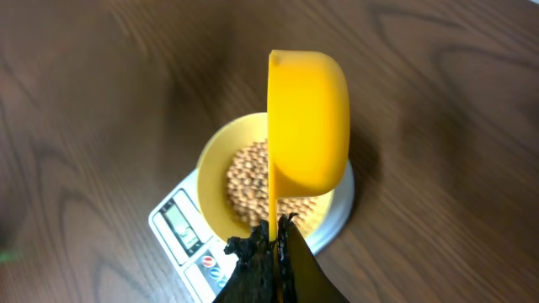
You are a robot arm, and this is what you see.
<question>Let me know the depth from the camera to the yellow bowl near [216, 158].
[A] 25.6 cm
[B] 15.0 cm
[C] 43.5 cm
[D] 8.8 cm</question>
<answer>[A] 25.6 cm</answer>
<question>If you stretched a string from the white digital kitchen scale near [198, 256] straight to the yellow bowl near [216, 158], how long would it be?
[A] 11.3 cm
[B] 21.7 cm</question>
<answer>[A] 11.3 cm</answer>
